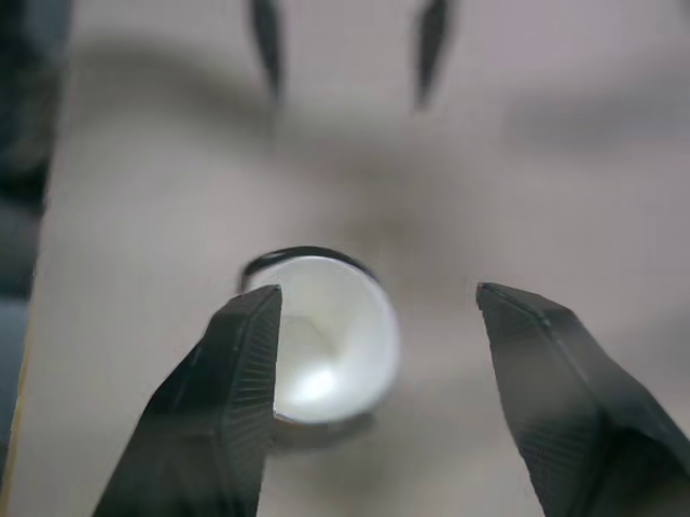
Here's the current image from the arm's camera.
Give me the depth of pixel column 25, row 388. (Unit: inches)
It's 10.1 in away.
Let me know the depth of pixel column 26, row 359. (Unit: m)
The depth is 0.264 m.
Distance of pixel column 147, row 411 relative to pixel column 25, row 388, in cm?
It's about 26.2 cm.
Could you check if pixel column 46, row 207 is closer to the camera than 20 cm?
nope
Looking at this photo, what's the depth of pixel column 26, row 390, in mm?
It's roughly 257 mm from the lens.
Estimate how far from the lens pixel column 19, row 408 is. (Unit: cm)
Its depth is about 25.4 cm.
